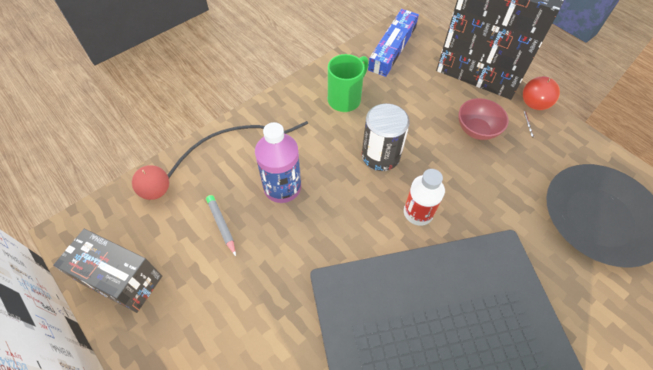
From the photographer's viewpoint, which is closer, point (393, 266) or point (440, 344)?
point (440, 344)

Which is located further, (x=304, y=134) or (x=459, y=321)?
(x=304, y=134)

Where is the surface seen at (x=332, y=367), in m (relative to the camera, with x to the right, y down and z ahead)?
(0.008, 0.260, 0.612)

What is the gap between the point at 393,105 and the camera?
29.14 inches

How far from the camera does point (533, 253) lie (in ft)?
2.35

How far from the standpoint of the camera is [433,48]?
0.98 meters

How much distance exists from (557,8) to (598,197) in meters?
0.34

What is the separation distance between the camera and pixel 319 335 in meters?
0.65

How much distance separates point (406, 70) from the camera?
0.94 metres

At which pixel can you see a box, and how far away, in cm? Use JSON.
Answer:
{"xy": [393, 42], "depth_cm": 93.1}

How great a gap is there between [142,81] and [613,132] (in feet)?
6.03

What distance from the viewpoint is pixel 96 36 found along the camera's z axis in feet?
5.90

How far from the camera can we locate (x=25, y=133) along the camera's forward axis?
1.68 meters

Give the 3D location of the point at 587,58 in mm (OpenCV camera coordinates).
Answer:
(1172, -568, 1921)

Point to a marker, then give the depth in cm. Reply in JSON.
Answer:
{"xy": [221, 223], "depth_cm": 72.8}

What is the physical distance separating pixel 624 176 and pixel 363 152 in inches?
18.63

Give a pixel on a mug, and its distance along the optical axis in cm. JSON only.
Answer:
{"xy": [346, 89], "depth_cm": 82.0}

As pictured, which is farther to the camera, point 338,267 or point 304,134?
point 304,134

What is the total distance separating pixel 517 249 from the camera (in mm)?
708

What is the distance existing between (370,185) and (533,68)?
1468mm

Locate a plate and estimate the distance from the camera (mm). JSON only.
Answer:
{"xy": [603, 214], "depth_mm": 751}
